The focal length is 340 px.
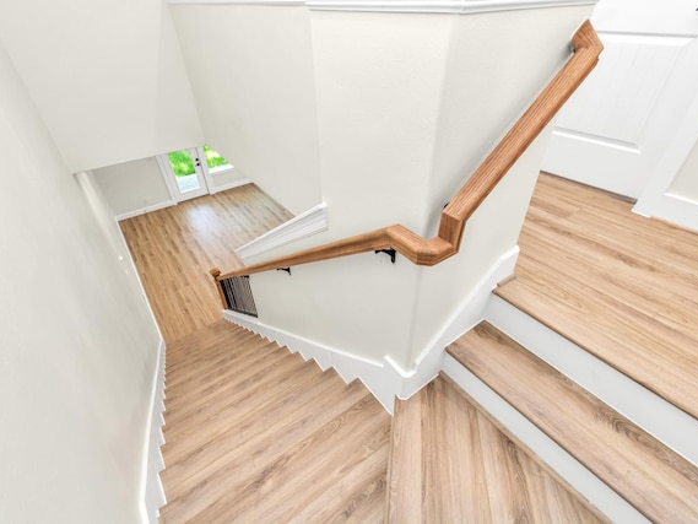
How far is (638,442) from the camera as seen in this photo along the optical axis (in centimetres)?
111

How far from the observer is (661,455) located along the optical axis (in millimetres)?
1072

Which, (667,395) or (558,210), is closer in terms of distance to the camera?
(667,395)

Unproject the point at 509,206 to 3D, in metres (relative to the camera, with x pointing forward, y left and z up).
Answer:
(1.28, -0.60, 0.20)

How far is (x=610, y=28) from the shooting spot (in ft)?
6.47

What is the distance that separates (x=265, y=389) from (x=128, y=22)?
263 cm

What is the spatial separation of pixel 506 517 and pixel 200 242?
5.62 meters

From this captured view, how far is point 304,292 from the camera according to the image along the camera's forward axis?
1.95 meters

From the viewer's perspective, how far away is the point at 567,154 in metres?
2.34

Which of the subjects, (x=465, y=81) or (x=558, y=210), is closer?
(x=465, y=81)

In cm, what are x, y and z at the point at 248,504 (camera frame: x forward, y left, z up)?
(137, 41, -98)

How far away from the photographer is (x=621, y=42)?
6.38 ft

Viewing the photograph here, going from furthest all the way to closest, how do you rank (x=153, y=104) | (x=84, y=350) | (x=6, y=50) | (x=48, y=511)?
(x=153, y=104) > (x=6, y=50) > (x=84, y=350) > (x=48, y=511)

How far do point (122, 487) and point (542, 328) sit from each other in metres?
1.67

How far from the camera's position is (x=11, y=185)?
3.90 feet

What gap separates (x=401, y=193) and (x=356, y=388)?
1.11m

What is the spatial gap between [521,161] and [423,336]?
713 mm

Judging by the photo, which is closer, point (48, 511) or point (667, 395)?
point (48, 511)

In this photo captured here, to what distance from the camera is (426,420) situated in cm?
137

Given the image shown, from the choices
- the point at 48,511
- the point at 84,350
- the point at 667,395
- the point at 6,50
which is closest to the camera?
the point at 48,511

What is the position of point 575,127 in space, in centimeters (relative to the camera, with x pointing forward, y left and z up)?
(224, -147, 87)

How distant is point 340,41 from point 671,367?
1.47 meters

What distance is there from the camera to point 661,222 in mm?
1890
